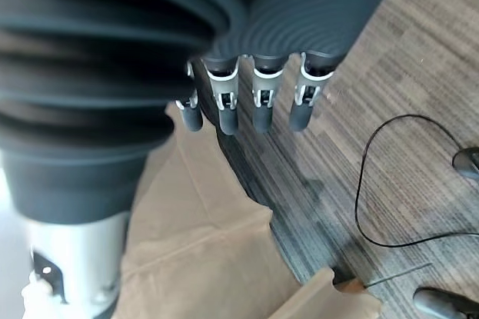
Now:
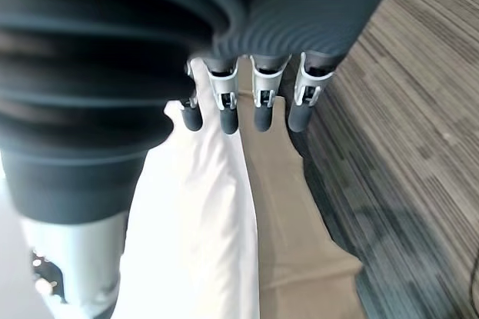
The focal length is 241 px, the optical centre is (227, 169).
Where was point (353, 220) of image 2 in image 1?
[270, 181]
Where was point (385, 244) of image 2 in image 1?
[296, 195]
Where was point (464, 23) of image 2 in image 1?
out of view
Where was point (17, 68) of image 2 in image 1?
on the gripper
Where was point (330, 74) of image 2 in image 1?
on the gripper
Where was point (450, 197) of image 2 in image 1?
[337, 146]
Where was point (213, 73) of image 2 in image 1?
on the gripper
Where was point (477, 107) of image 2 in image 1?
[349, 69]
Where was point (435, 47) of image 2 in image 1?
hidden
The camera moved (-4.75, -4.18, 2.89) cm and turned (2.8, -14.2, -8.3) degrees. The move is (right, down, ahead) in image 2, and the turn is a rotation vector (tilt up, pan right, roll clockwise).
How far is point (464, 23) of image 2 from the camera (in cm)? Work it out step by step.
Match in image 1: out of view, so can't triangulate
Depth ≈ 59.6 cm
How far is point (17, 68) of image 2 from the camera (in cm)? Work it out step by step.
Match in image 1: it moves with the camera, so can't triangulate
Depth ≈ 4.7 cm
